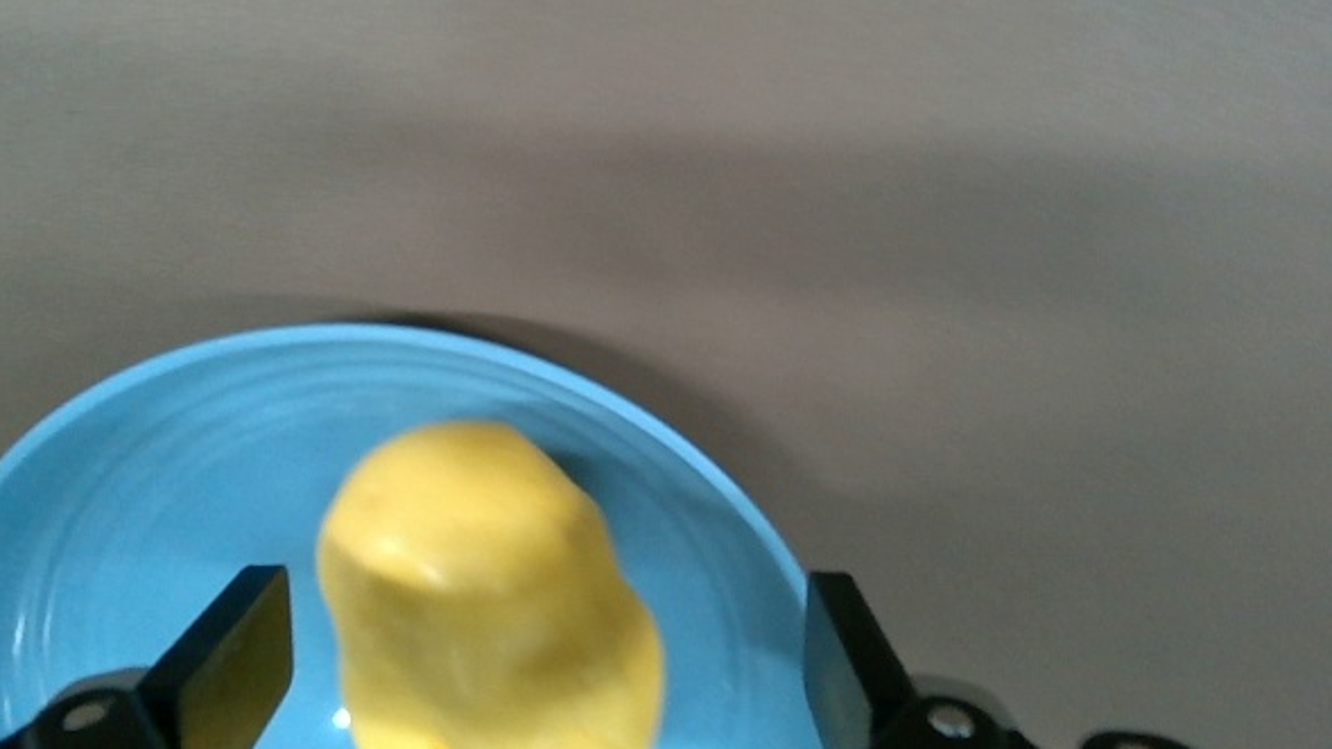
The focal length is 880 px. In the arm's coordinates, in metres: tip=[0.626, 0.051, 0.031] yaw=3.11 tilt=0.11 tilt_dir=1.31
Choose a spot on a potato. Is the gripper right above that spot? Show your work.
Potato: pixel (487, 609)
Where the gripper would land: (556, 589)
Error right in the picture ≈ -0.010 m
Error up in the picture ≈ 0.006 m, ignoring height (the point only appears below the landing spot because of the viewpoint)
Picture right, in the arm's axes = (cos(yaw), sin(yaw)) = (cos(3.11), sin(3.11)) = (-1.000, 0.032)
Picture up, in the arm's axes = (-sin(yaw), cos(yaw)) = (-0.032, -1.000)
Move = error right · picture right + error up · picture up = -0.010 · (-1.000, 0.032) + 0.006 · (-0.032, -1.000) = (0.010, -0.006) m
New position = tip + move = (0.626, 0.051) + (0.010, -0.006) = (0.636, 0.045) m
Distance to move = √(0.010² + (-0.006)²) = 0.012 m
Lined up (within 0.02 m)? 0.012 < 0.02, so yes
